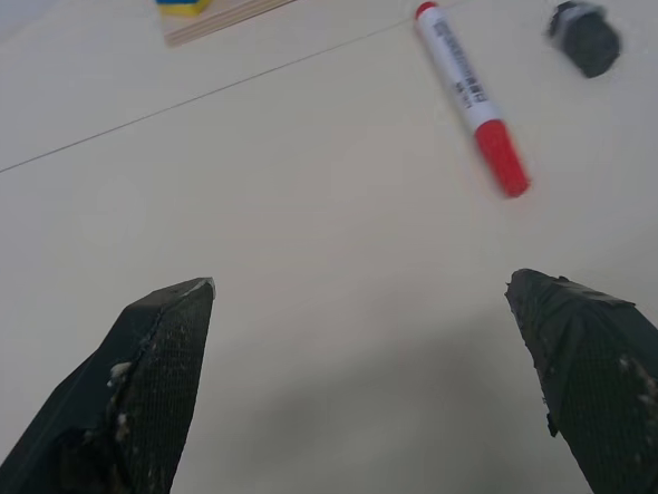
Compare the depth of the point at (132, 487) and the point at (190, 49). Which is farther? Tell me briefly.

It would be the point at (190, 49).

At what distance from the camera does the point at (389, 60) appear in centimetres? Tell me briefly.

Roughly 23.7 cm.

Which is at less depth: the point at (638, 430) or the point at (482, 146)? Tell me briefly.

That would be the point at (638, 430).

Compare the point at (187, 8) with the point at (592, 351): which one is closer to the camera? Tell me briefly.

That's the point at (592, 351).

Could you tell me how far apart the point at (190, 49) and the point at (638, 430) really are in centimetres? Tell me briefly.

~30.4 cm

